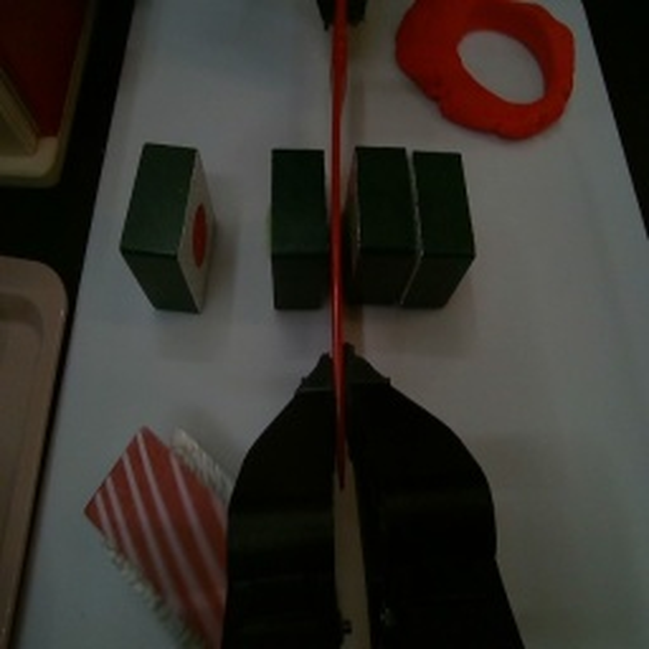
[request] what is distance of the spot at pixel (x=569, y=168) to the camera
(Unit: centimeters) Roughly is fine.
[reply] Looking through the camera, the spot at pixel (x=569, y=168) is about 20cm away.
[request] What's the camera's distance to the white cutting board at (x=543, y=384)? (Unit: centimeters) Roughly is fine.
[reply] From the lens, the white cutting board at (x=543, y=384) is about 17cm away.
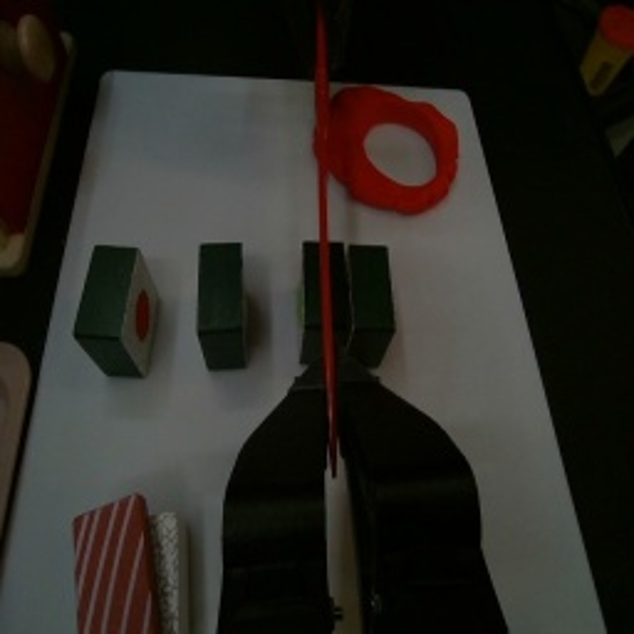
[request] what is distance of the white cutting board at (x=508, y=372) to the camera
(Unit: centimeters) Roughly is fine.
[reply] Looking through the camera, the white cutting board at (x=508, y=372) is about 22cm away.
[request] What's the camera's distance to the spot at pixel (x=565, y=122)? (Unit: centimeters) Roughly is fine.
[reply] From the lens, the spot at pixel (x=565, y=122) is about 28cm away.
